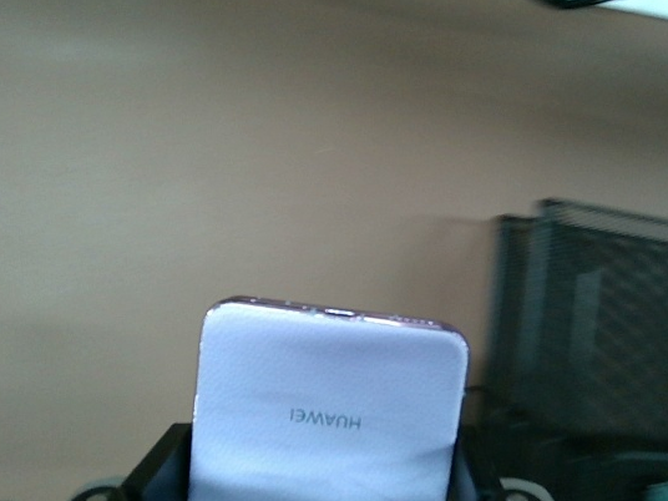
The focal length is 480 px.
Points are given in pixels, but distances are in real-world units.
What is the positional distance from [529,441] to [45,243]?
1.091 feet

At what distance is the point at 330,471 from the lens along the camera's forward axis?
127 mm

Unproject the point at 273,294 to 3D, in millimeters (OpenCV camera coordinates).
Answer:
(-43, 32, 348)

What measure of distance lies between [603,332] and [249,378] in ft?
1.121

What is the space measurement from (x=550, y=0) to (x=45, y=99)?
0.396 m

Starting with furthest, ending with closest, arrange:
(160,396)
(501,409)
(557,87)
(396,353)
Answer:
1. (557,87)
2. (160,396)
3. (501,409)
4. (396,353)

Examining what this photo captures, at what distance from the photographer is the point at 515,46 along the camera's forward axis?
1.273 ft

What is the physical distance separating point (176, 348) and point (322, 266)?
117 millimetres

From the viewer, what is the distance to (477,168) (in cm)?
37.4

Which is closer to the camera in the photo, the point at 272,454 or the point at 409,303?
the point at 272,454

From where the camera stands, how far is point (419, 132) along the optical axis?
14.64 inches

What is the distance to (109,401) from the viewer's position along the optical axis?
330mm

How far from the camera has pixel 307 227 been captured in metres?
0.356

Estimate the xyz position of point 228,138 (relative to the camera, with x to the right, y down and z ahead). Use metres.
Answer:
(-0.076, -0.081, 0.356)

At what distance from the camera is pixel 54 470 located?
0.322 metres

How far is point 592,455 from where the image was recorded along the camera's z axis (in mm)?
219

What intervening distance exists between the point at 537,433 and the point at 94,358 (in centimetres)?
28.7

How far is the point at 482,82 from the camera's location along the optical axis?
382 mm

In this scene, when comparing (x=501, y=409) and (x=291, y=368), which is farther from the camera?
(x=501, y=409)

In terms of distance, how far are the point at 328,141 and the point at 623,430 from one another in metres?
0.326

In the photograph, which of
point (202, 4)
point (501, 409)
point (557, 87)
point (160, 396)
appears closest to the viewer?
point (501, 409)

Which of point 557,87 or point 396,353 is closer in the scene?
point 396,353

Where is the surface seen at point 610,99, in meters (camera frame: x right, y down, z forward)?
(0.231, -0.127, 0.394)
